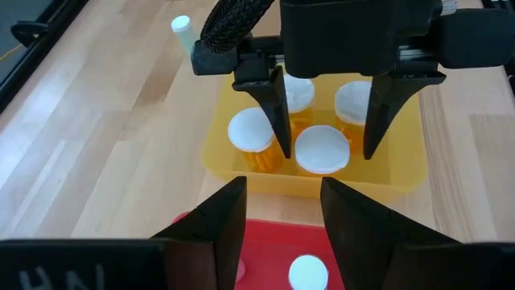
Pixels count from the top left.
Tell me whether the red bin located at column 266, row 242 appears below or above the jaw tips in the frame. below
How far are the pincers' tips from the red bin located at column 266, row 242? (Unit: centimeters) 15.9 centimeters
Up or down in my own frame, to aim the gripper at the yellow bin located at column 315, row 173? down
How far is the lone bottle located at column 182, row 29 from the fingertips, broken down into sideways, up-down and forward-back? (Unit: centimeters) 11.7 centimeters left, 8.7 centimeters up, 29.2 centimeters forward
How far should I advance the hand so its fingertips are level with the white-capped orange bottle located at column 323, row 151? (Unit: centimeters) 10.5 centimeters
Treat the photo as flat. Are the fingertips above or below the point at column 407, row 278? above
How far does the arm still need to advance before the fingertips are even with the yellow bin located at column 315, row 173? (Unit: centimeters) 9.7 centimeters
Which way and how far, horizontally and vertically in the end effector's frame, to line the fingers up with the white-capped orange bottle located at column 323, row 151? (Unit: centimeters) 4.2 centimeters right, 2.0 centimeters down
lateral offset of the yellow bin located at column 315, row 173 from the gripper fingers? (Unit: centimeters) 3.5 centimeters right
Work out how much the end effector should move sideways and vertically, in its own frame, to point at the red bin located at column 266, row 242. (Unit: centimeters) 0.4 centimeters left, 11.5 centimeters down
